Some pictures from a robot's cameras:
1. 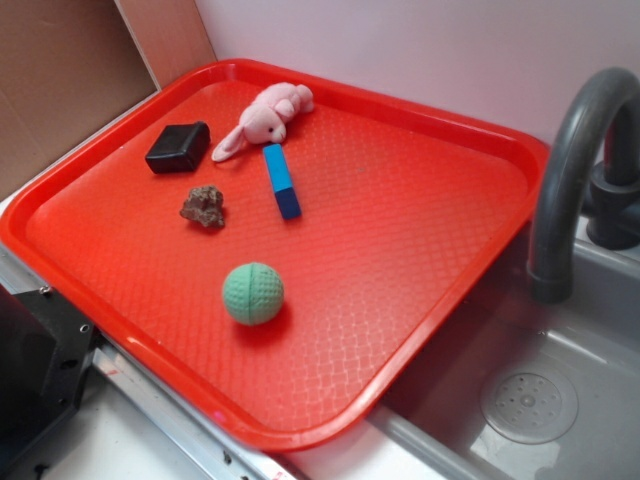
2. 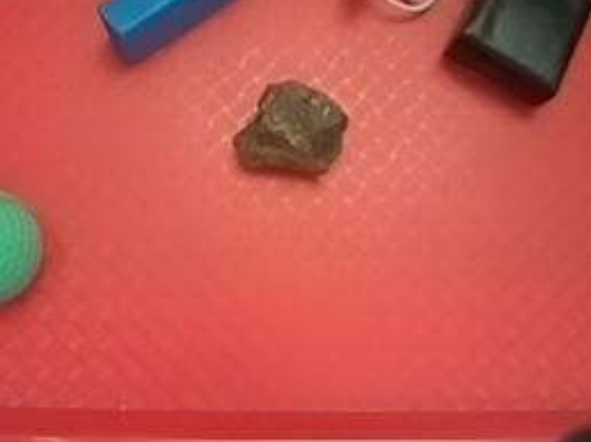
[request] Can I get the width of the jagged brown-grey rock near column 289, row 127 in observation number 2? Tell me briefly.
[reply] Probably around 33 mm.
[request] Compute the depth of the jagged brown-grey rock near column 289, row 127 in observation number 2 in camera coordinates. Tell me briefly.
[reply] 261 mm or so.
